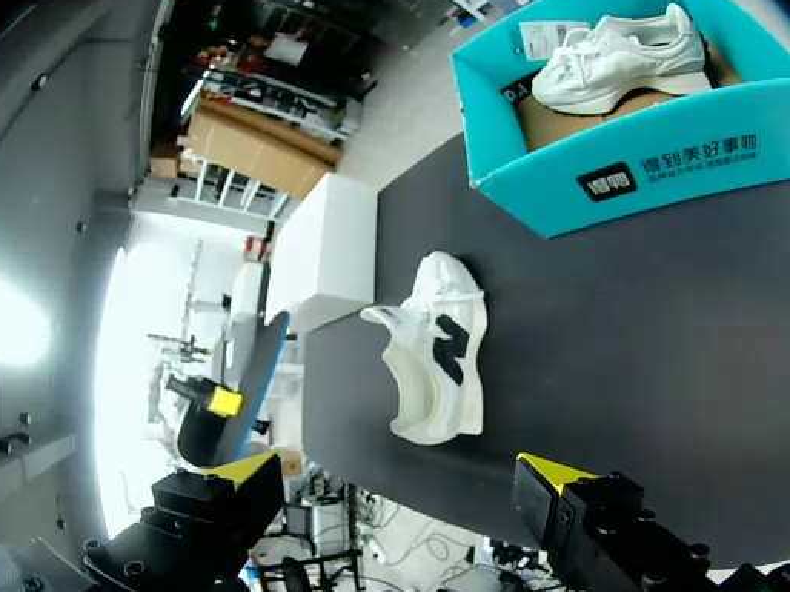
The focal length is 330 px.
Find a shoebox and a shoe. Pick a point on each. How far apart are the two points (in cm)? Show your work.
Shoebox: pixel (629, 160), depth ≈ 20.8 cm
Shoe: pixel (435, 366), depth ≈ 41.6 cm
Gap in the image plane ≈ 25.7 cm
Depth gap = 41.6 - 20.8 = 20.8 cm
Total distance = √(gap in the image plane² + depth gap²) = √(25.7² + 20.8²) = 33.1 cm
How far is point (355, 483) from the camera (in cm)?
69.2
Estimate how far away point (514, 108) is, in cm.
41.6
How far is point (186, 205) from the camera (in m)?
3.960
